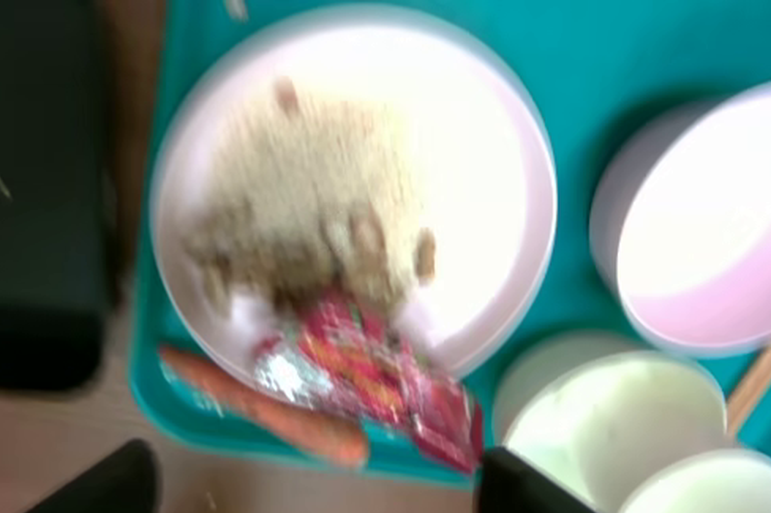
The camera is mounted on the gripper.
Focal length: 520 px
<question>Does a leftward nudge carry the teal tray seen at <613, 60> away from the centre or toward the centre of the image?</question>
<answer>toward the centre</answer>
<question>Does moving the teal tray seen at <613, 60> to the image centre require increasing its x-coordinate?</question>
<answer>no</answer>
